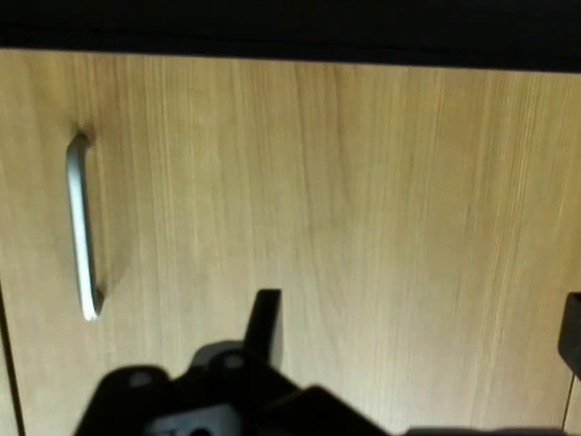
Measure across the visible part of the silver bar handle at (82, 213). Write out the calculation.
Physical size ≈ 10.5 cm
Opposite edges: (75, 136), (92, 320)
Apparent size = √((92 - 75)² + (320 - 136)²) = 185 px
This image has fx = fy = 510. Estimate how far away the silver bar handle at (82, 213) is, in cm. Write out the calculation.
Distance = focal length · physical size / apparent size = 510 · 10.5 / 185 = 28.9 cm
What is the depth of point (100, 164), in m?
0.30
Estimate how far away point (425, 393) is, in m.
0.42
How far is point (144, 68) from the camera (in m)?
0.29
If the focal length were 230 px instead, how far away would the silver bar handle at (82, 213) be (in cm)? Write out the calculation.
Distance = focal length · physical size / apparent size = 230 · 10.5 / 185 = 13.1 cm
